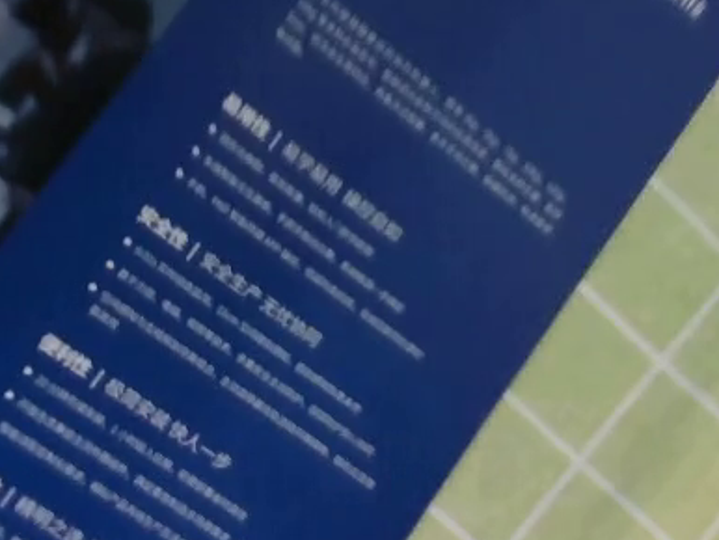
Say the depth of the spot at (261, 386). Use millimeters. 318 mm
How far does the spot at (155, 442) sit from the spot at (135, 509) (millimeters)? 19 mm
Quick one: depth of the spot at (155, 442) (millimeters)? 312 mm
At what distance from the camera does the spot at (135, 509) appear (millimeters)? 311 mm
how far apart the spot at (507, 466) and the spot at (621, 291)
Use millimeters. 64 mm
Please verify whether the lens is less than 690 mm from the spot at (608, 447). Yes
The spot at (507, 466) is how far from the camera (millimeters)? 338 mm
Give the depth of the spot at (621, 291) relative to the camera. Use millimeters. 345 mm
